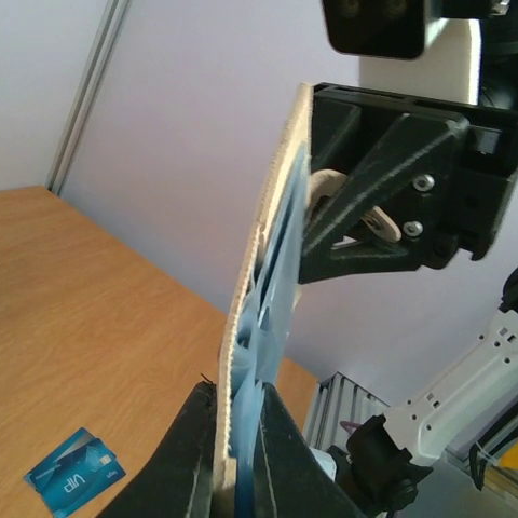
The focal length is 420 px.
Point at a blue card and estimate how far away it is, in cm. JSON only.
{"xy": [81, 468], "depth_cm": 43.9}
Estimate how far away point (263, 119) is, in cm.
75.7
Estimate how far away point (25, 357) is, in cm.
52.0
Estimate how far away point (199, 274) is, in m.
0.872
